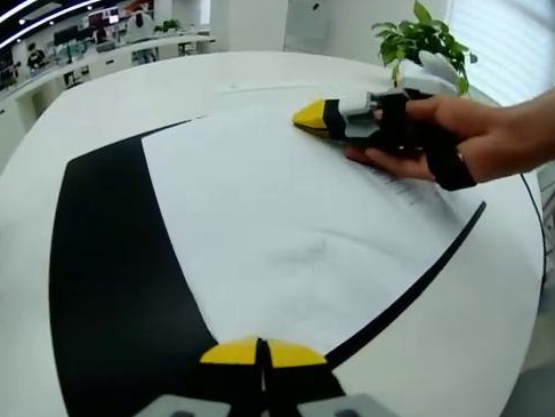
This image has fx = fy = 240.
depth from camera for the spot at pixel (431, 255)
Approx. 16.5 centimetres

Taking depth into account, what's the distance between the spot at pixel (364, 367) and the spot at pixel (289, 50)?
Approx. 393.5 centimetres

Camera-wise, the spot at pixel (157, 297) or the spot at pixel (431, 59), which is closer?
The spot at pixel (157, 297)

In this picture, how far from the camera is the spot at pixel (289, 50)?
Approx. 312.9 centimetres

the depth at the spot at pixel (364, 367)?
Approx. 11.1 centimetres

